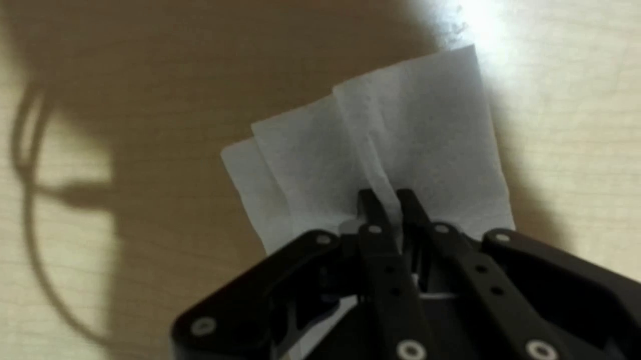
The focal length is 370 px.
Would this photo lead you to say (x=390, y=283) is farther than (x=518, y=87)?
No

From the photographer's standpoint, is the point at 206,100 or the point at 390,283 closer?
the point at 390,283

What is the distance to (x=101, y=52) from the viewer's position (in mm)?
172

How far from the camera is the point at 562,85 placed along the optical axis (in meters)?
0.17

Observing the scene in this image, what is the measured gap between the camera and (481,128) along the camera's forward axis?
16.3cm

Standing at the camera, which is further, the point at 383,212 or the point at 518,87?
the point at 518,87

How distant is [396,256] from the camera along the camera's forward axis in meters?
0.10

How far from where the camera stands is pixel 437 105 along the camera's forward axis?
0.16 metres

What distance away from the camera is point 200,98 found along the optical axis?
172 mm

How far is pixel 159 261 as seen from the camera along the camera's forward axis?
0.604 ft

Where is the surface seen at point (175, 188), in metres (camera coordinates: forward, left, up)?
(0.179, 0.072, -0.003)

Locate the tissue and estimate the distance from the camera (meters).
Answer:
[440, 150], 0.165 meters

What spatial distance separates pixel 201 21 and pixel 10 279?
16.3 cm

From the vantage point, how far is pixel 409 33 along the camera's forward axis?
165 mm

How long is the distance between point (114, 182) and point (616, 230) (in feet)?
0.79

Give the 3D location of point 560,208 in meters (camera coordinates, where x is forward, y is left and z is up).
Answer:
(0.174, -0.112, -0.013)

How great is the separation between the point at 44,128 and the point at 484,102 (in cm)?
20.6

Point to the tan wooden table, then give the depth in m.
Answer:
(576, 125), 0.169 m

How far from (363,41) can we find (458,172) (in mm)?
73
